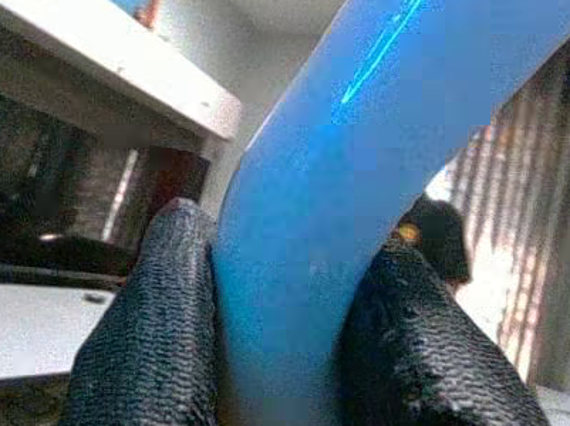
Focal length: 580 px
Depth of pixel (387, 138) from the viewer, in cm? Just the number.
7.0
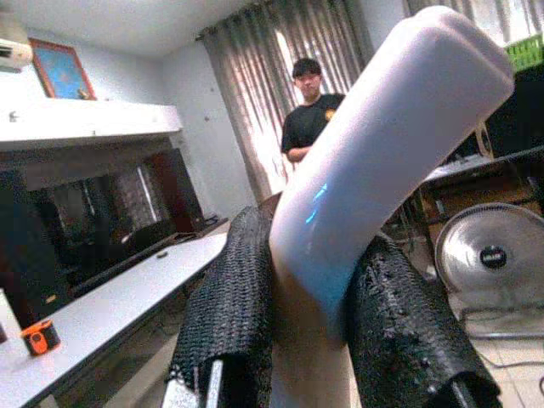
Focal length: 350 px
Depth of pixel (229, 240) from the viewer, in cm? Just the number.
8.4
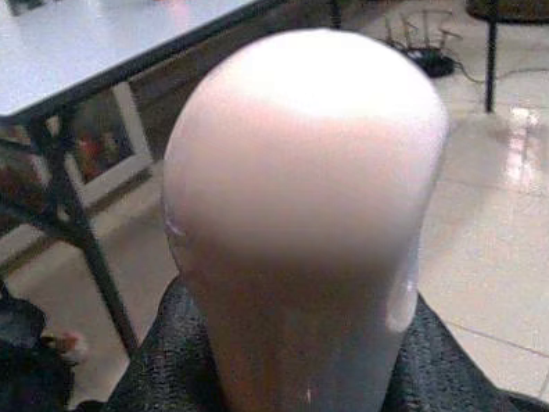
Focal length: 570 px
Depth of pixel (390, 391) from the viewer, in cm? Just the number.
6.7
